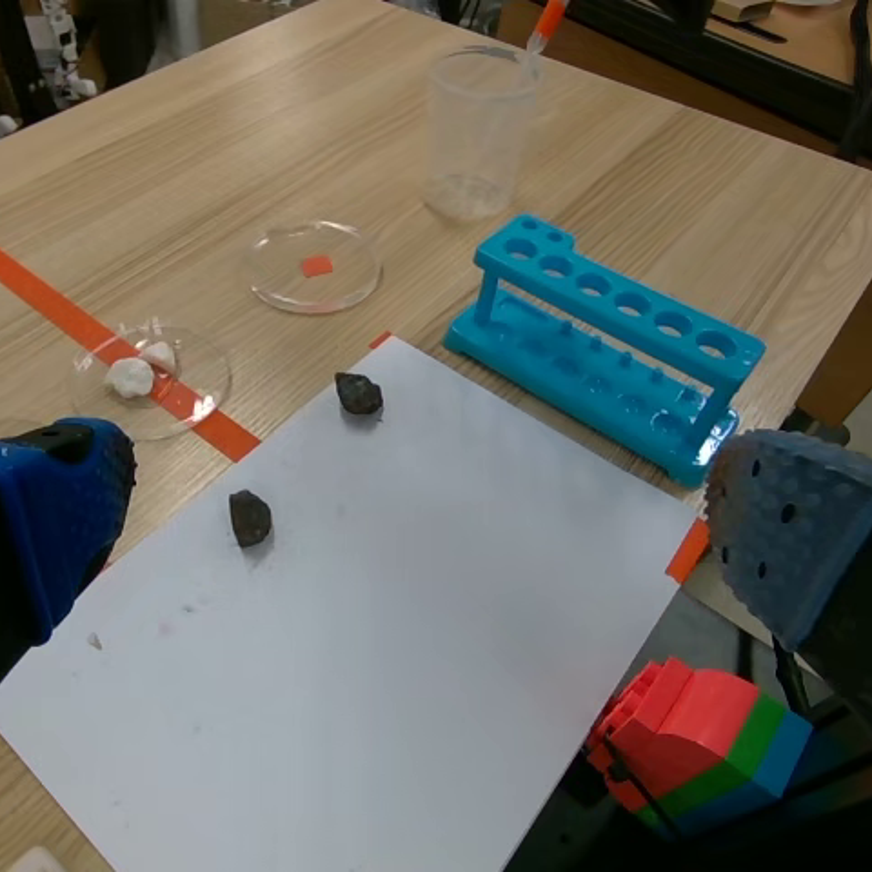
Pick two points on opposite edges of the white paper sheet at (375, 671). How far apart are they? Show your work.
Real size ≈ 21.1 cm
Edges: (155, 534), (554, 783)
Apparent size = √((554 - 155)² + (783 - 534)²) = 470 px
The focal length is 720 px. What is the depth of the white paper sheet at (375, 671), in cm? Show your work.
Depth = focal length × real size / apparent size = 720 × 21.1 / 470 = 32.3 cm
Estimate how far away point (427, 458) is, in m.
0.39
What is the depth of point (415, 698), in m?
0.30
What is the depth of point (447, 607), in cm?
33.2
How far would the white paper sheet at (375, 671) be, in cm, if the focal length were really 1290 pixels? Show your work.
Depth = focal length × real size / apparent size = 1290 × 21.1 / 470 = 57.9 cm
